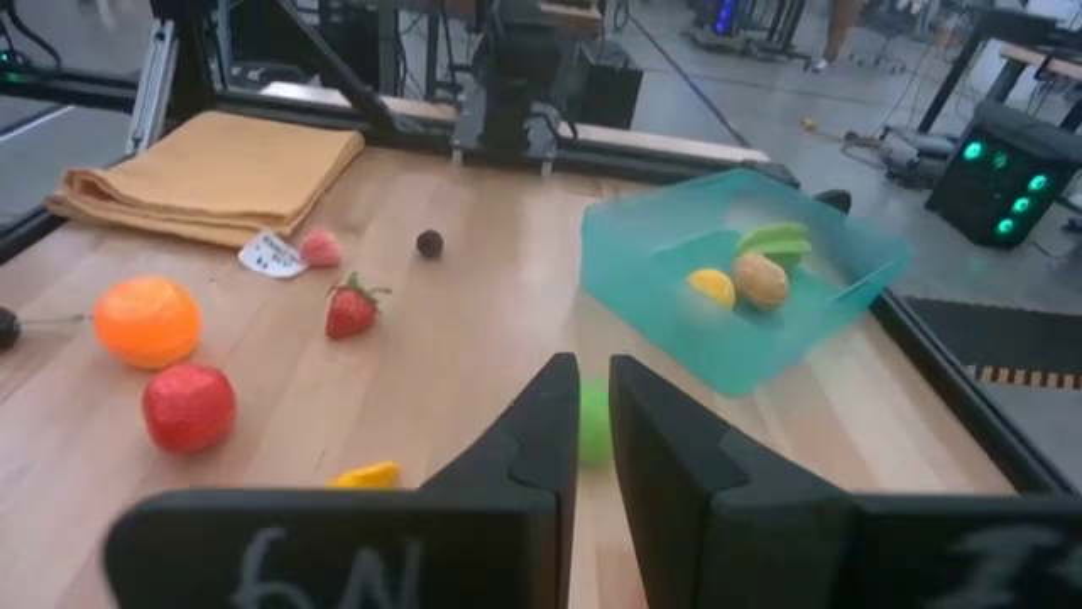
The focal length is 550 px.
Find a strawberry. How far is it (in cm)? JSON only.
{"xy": [355, 307], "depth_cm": 37.9}
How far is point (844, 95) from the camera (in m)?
4.243
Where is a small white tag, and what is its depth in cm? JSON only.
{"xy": [267, 256], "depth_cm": 44.0}
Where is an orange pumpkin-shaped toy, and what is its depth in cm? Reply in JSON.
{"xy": [147, 323], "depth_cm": 30.7}
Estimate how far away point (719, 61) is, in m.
4.769
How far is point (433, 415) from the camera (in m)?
0.344
